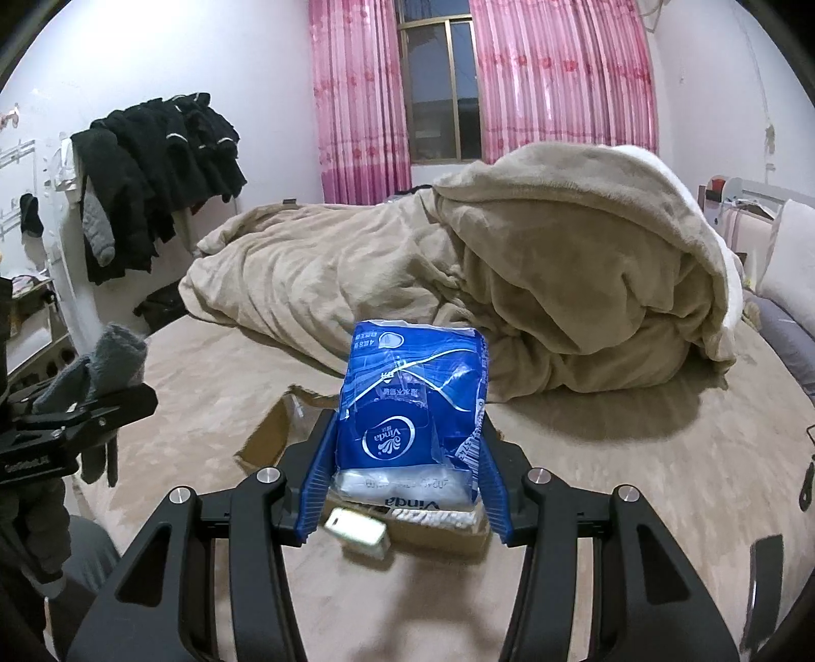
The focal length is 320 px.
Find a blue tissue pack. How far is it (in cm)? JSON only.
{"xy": [414, 387], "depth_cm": 11.0}
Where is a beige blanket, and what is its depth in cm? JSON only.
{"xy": [590, 274], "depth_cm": 26.8}
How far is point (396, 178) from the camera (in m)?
2.581
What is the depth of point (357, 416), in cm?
11.1
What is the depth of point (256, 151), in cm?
204.2
